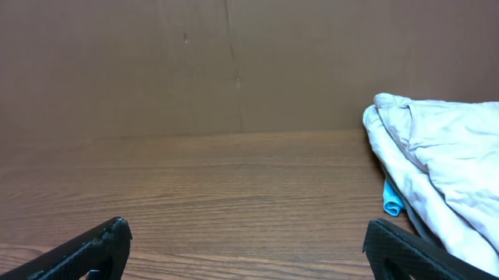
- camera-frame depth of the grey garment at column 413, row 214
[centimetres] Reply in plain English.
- The z-distance from the camera to the grey garment at column 413, row 214 is 30.6 cm.
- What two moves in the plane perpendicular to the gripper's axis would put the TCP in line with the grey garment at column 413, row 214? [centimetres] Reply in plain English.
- Aligning the claw with the grey garment at column 413, row 214 in the gripper's own frame takes 20.2 cm right and 14.0 cm down.
